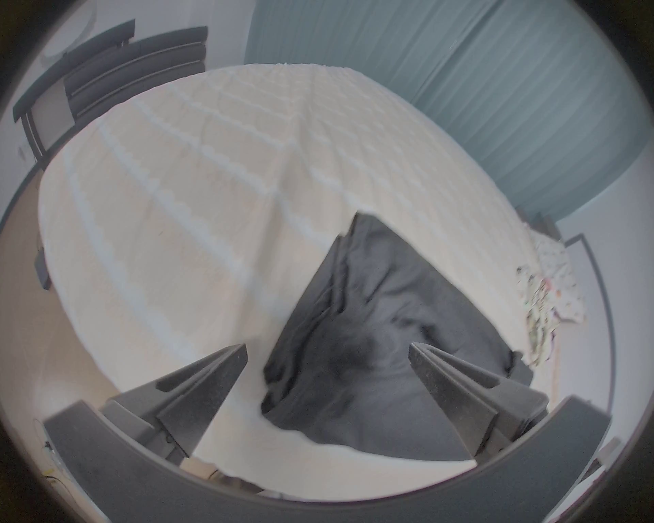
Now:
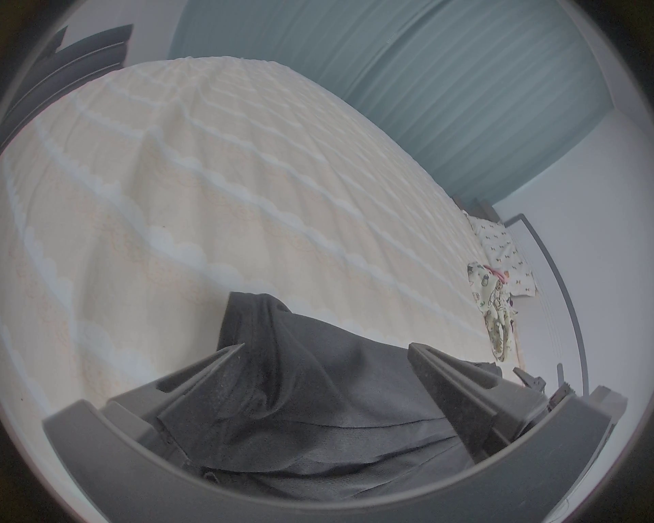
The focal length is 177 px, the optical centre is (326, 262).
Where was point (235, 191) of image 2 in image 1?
[352, 162]
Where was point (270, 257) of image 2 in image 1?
[374, 199]
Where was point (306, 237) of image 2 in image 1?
[393, 196]
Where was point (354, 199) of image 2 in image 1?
[423, 183]
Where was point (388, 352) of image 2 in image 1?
[440, 276]
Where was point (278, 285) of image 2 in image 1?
[379, 213]
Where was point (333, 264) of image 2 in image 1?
[408, 215]
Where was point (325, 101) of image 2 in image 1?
[398, 106]
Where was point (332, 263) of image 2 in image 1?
[408, 214]
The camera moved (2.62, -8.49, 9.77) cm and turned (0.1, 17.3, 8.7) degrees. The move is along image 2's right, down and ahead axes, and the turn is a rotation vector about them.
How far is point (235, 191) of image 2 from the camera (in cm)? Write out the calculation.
Match in image 1: (352, 162)
Lens distortion: too large to triangulate
Estimated depth ~ 14.5 cm
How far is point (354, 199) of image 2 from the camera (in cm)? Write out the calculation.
Match in image 1: (423, 183)
Lens distortion: too large to triangulate
Estimated depth ~ 25.3 cm
